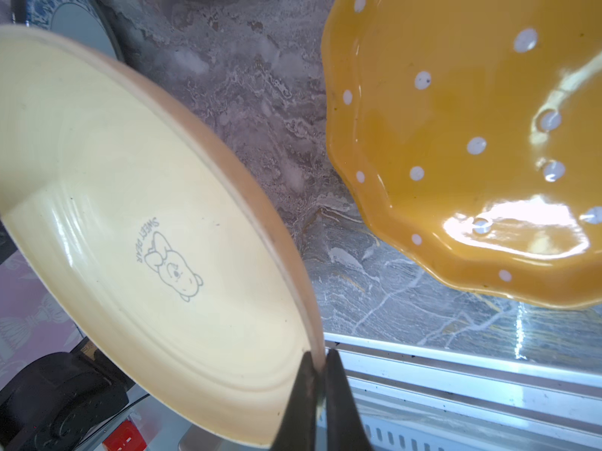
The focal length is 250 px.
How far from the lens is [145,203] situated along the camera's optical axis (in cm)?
13.6

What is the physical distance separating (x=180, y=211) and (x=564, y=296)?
19.1cm

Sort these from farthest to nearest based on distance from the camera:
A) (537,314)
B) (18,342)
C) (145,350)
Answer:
1. (18,342)
2. (145,350)
3. (537,314)

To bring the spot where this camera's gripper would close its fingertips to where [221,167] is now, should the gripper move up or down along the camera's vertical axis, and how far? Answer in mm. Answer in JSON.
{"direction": "up", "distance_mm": 63}

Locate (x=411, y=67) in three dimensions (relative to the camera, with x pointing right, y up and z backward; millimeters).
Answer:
(56, 75, -122)

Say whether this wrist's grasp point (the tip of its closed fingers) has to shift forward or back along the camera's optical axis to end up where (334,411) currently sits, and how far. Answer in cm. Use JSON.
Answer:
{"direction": "back", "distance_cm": 2.9}

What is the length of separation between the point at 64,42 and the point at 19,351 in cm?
66.8

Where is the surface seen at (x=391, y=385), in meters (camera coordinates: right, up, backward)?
(0.081, -0.133, -0.223)

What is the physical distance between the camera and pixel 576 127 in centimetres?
10.1

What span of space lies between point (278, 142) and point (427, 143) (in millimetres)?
100

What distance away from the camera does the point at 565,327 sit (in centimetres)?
14.0

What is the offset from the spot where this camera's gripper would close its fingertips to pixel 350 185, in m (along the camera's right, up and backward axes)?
(0.023, 0.070, -0.049)

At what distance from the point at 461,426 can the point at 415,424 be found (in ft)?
0.124

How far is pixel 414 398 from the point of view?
0.702 feet

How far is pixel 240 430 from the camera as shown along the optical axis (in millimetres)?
152

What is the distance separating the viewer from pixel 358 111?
5.53 inches

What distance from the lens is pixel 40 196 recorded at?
15.3 centimetres

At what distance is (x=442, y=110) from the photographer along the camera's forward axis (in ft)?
0.403

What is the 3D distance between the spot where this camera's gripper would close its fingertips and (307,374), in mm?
16

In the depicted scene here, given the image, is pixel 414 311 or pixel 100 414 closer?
pixel 414 311

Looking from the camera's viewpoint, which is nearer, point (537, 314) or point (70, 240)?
point (537, 314)

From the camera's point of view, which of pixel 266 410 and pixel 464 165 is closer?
pixel 464 165

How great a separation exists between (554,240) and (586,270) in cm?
1.8

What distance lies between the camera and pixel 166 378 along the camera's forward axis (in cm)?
18.6

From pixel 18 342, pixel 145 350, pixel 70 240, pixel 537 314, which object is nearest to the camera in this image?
pixel 537 314

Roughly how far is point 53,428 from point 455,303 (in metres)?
0.375

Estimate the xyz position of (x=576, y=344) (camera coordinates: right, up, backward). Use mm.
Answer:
(165, -66, -140)
